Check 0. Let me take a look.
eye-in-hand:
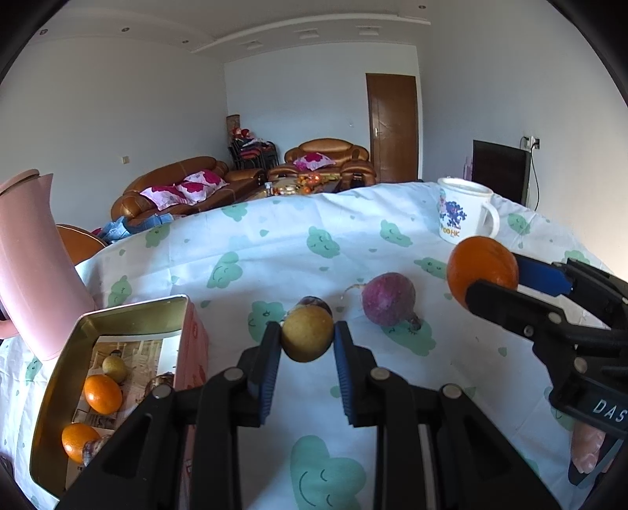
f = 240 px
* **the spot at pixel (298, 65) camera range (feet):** 10
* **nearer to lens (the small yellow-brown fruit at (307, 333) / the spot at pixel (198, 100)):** small yellow-brown fruit at (307, 333)
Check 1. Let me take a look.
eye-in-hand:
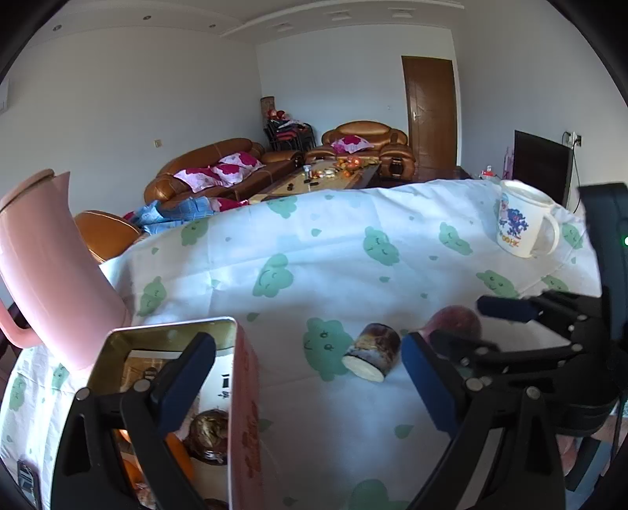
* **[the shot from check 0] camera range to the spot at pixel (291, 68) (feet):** 10
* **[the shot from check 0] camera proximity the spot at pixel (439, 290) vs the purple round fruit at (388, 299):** purple round fruit at (388, 299)
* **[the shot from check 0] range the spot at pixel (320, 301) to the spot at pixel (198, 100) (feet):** 14
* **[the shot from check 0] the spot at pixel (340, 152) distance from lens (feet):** 11
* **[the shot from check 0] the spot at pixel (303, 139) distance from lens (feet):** 13
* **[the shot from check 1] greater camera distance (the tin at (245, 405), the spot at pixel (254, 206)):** spot at pixel (254, 206)
